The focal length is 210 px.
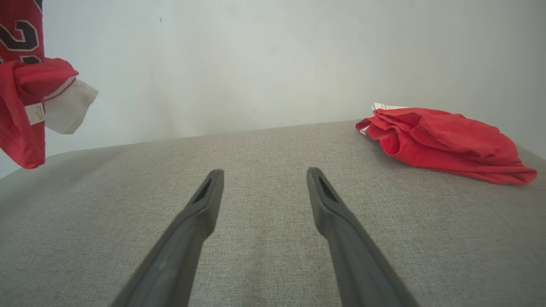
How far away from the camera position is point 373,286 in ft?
0.181

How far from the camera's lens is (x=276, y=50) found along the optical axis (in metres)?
0.487

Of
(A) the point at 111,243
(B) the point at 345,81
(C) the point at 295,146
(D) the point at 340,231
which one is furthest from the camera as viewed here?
(B) the point at 345,81

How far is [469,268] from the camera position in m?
0.153

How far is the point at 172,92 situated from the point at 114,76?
154 millimetres

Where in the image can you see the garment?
(21, 98)

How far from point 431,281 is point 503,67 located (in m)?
0.628

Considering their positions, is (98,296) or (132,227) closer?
(98,296)

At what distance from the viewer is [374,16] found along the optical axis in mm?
445

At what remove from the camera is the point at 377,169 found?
0.838 feet

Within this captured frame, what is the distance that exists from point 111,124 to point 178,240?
2.297 feet

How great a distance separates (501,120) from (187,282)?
81.1 centimetres

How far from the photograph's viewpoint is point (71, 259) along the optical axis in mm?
199

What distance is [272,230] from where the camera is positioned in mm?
200

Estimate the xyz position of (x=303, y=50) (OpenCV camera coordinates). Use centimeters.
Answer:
(7.3, -23.7, 48.6)

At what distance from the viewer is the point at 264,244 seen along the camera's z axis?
0.190m

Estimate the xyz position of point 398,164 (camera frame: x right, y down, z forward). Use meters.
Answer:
(0.158, 0.015, 0.260)

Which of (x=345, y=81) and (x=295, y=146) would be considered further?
(x=345, y=81)
